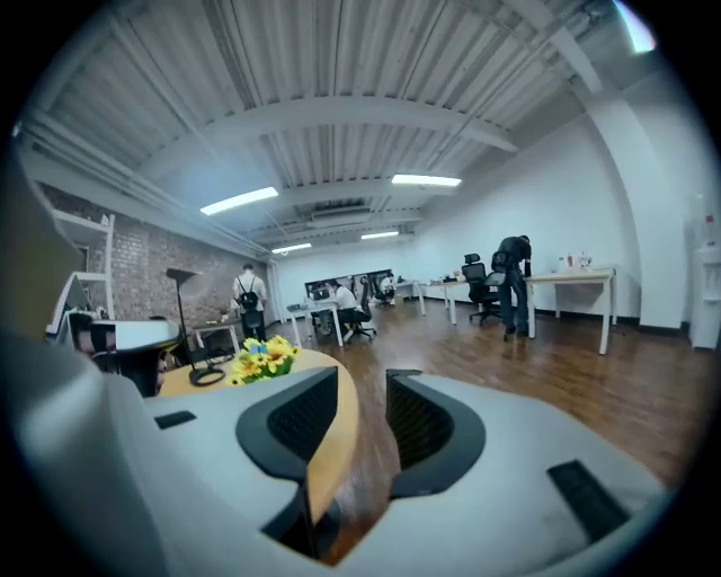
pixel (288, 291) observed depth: 548 centimetres
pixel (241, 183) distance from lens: 226 centimetres
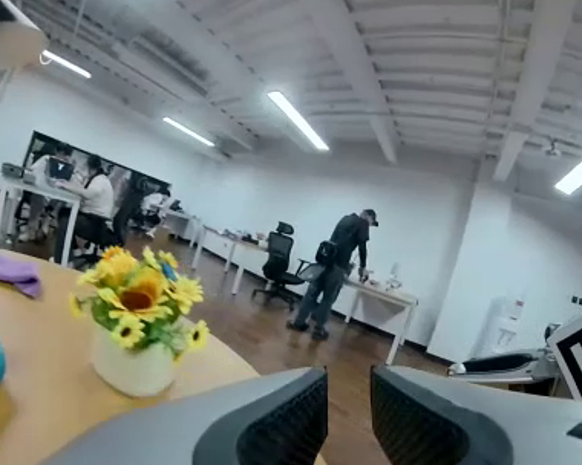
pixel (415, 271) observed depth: 292 centimetres
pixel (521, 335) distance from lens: 187 centimetres
